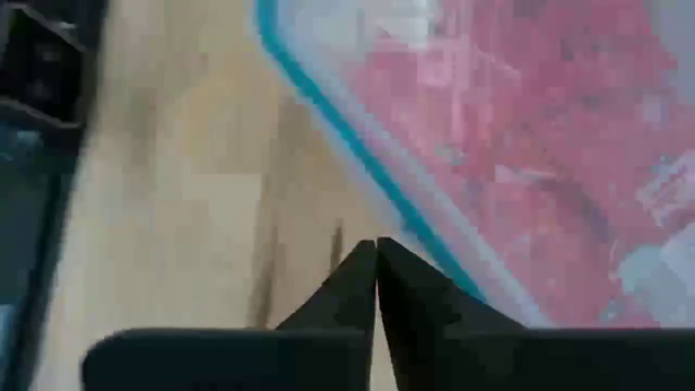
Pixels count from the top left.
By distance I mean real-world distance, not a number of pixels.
### Between the spot at (232, 176) and the spot at (101, 113), how far is it? A rough figure will do. Use a full sentence.
From the spot at (101, 113) to the spot at (232, 176) it is 8 cm.

### Please determine how far apart the spot at (19, 86) and the point at (543, 141) are. A rough figure will do. Use a full sentence.
A string stretched from the spot at (19, 86) to the point at (543, 141) would measure 25 cm.

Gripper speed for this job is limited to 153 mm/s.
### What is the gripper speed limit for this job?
The gripper speed limit is 153 mm/s.

### From where this photo was taken, how far away is the spot at (58, 353)? A rough figure will do. Use a full sentence.
The distance from the camera to the spot at (58, 353) comes out to 16 cm.

### How far is the point at (543, 141) from where the picture was taken? A rough figure will do. Use a full sentence.
In camera coordinates, the point at (543, 141) has a depth of 18 cm.

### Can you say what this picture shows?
A blurry close-up shows a dark gripper over a light brown, wood-like surface, with a clear, teal-edged item holding something pinkish red on the right and dark objects on the left.

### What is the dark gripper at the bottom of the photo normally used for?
Grasping and holding objects

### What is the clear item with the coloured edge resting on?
It is resting on a light brown surface that looks like wood.

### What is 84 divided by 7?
12

